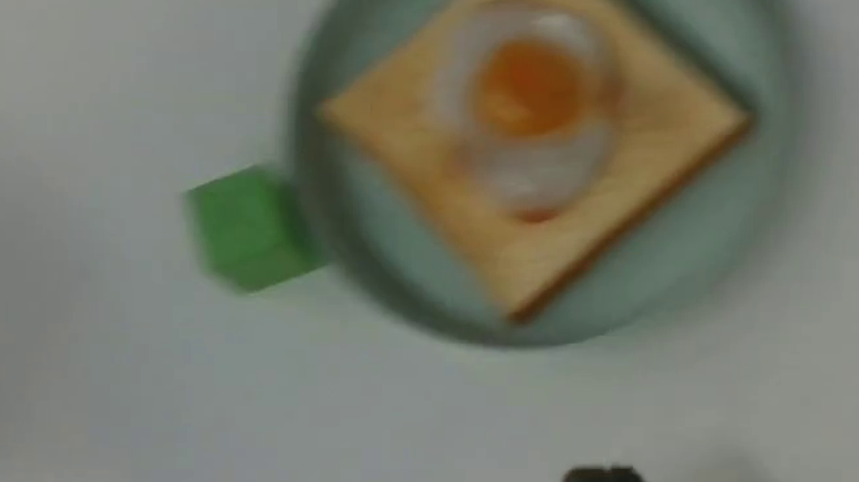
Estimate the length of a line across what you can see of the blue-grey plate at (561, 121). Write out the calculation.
Actual size ≈ 19.0 cm
Edges: (292, 121), (795, 121)
Size in pixels = 795 - 292 = 503 px
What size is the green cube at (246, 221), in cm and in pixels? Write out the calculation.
Actual size ≈ 4.5 cm
Edges: (229, 175), (271, 285)
Size in pixels = √((271 - 229)² + (285 - 175)²) = 118 px
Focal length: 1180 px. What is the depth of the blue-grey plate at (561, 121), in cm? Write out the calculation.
Depth = focal length × actual size / size in pixels = 1180 × 19.0 / 503 = 44.6 cm
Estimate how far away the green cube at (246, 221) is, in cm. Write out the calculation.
Depth = focal length × actual size / size in pixels = 1180 × 4.5 / 118 = 45.0 cm
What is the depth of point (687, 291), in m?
0.42
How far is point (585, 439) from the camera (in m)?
0.42
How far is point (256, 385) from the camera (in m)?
0.47
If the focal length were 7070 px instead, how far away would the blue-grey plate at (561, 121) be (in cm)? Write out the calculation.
Depth = focal length × actual size / size in pixels = 7070 × 19.0 / 503 = 267.1 cm
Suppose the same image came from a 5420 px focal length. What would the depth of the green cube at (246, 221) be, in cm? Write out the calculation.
Depth = focal length × actual size / size in pixels = 5420 × 4.5 / 118 = 206.7 cm
